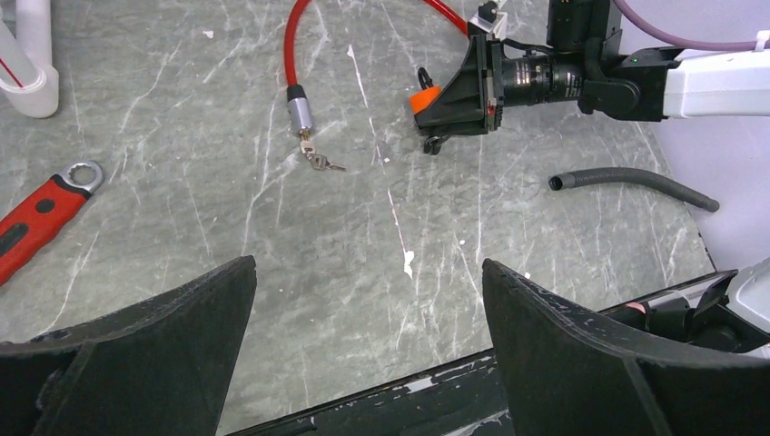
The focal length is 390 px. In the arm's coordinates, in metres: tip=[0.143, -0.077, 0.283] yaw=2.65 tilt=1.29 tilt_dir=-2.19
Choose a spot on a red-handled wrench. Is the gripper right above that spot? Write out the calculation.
Red-handled wrench: at (33, 222)
Going straight down, the gripper lands at: (267, 330)
Error right in the image: about -0.204 m
Error up in the image: about 0.076 m
Image right, in the arm's axes = (cos(yaw), sin(yaw)) = (cos(2.65), sin(2.65)) = (-0.882, 0.472)
Image up, in the arm's axes = (-sin(yaw), cos(yaw)) = (-0.472, -0.882)
Move = error right * image right + error up * image up = -0.204 * (-0.882, 0.472) + 0.076 * (-0.472, -0.882) = (0.144, -0.163) m
Target = tip + move = (0.143, -0.077) + (0.144, -0.163) = (0.287, -0.240) m
Distance to move = sqrt(0.144^2 + (-0.163)^2) = 0.217 m
Lined up (within 0.02 m)? 0.217 >= 0.02, so no
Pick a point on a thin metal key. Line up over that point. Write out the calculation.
Thin metal key: at (319, 163)
Going straight down, the gripper lands at: (267, 330)
Error right in the image: about 0.036 m
Error up in the image: about 0.191 m
Image right, in the arm's axes = (cos(yaw), sin(yaw)) = (cos(2.65), sin(2.65)) = (-0.882, 0.472)
Image up, in the arm's axes = (-sin(yaw), cos(yaw)) = (-0.472, -0.882)
Move = error right * image right + error up * image up = 0.036 * (-0.882, 0.472) + 0.191 * (-0.472, -0.882) = (-0.122, -0.151) m
Target = tip + move = (0.143, -0.077) + (-0.122, -0.151) = (0.021, -0.228) m
Distance to move = sqrt((-0.122)^2 + (-0.151)^2) = 0.194 m
Lined up before moving (within 0.02 m)? 0.194 >= 0.02, so no
